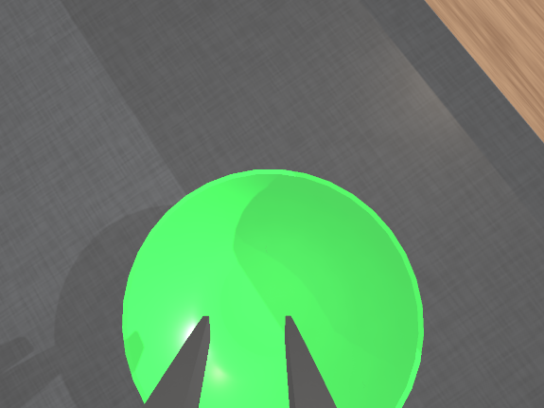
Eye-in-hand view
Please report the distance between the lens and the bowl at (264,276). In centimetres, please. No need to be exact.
25 centimetres
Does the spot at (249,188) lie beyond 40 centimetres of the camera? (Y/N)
N
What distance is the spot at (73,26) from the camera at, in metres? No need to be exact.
0.28 metres
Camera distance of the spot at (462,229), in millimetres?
249 millimetres
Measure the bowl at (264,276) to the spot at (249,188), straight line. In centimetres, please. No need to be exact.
7 centimetres
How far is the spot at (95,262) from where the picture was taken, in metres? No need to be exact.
0.26 metres
